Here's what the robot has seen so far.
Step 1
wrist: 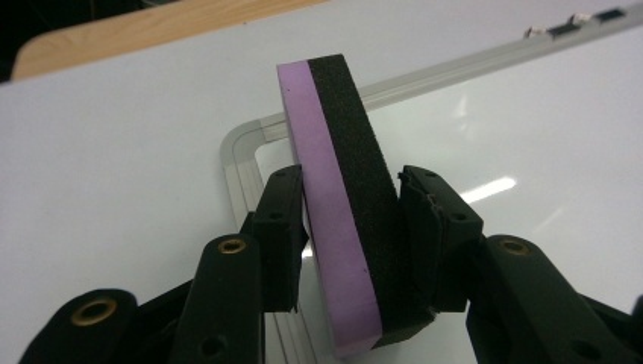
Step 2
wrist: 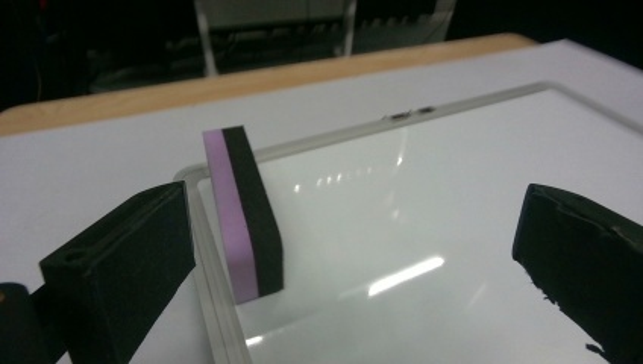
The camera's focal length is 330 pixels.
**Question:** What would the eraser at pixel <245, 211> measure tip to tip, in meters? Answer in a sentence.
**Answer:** I make the eraser at pixel <245, 211> about 0.109 metres.

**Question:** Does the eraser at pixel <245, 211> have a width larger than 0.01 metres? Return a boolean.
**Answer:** true

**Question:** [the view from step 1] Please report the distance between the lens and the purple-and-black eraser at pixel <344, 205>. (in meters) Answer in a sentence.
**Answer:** It's 0.087 metres away.

